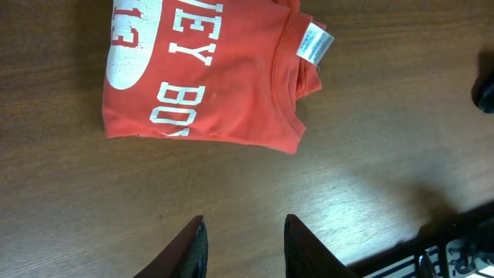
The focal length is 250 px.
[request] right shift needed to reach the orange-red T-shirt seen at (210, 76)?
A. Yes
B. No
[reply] B. No
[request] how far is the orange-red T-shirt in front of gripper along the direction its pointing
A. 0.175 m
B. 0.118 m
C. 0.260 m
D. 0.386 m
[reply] A. 0.175 m
